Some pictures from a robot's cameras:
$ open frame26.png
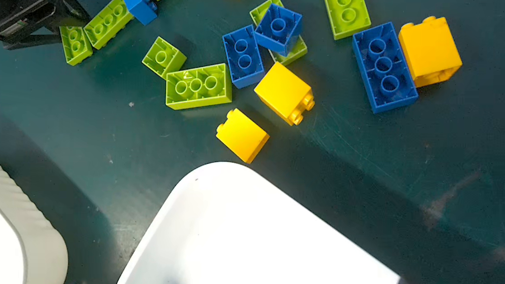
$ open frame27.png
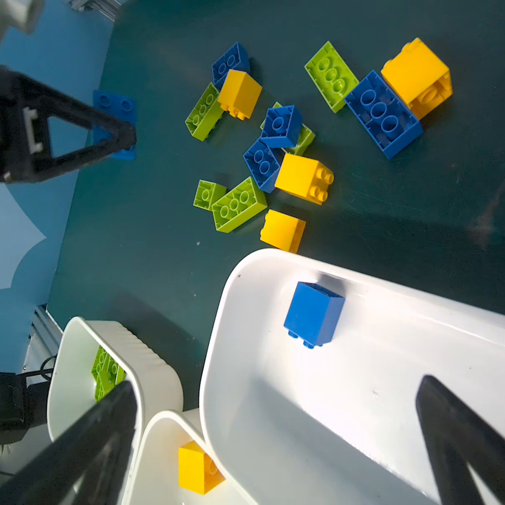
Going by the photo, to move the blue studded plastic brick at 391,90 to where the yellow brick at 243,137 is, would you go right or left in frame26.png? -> Left.
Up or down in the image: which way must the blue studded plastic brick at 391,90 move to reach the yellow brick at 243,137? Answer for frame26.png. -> Down.
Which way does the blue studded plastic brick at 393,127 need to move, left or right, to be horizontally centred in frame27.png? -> Left.
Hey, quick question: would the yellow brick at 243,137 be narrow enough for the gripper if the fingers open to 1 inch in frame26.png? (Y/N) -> N.
